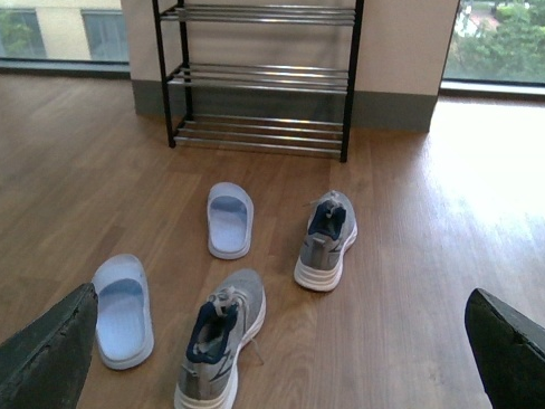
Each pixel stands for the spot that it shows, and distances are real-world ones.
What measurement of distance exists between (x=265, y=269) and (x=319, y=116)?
0.74 metres

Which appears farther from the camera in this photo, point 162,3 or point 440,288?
point 162,3

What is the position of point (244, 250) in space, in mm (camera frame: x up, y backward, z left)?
(-94, -903, 58)

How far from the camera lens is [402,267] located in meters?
0.91

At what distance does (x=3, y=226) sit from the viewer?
3.213ft

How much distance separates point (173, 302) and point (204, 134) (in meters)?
0.72

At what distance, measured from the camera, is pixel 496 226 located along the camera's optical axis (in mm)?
1042

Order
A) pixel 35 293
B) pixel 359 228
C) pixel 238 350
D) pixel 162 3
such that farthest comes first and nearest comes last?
1. pixel 162 3
2. pixel 359 228
3. pixel 35 293
4. pixel 238 350

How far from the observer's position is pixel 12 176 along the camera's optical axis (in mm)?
1155

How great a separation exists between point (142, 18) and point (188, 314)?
101.7cm

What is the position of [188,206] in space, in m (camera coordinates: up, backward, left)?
(-0.004, -1.069, 0.204)

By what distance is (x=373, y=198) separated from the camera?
1.13 meters

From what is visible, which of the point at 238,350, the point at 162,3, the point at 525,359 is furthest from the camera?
the point at 162,3

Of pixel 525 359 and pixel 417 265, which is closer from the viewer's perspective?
pixel 525 359

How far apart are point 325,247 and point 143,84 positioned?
1.02 metres

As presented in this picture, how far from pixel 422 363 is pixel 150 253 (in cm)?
55.2

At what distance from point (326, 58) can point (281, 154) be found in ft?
1.12

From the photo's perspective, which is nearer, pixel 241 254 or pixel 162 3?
pixel 241 254

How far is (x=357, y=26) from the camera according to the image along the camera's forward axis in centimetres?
116.7

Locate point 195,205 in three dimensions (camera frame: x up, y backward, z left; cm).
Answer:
(-0.1, -107.6, 18.6)

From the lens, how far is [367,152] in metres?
1.34

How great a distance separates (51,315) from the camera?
8.4cm

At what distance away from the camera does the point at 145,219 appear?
39.92 inches
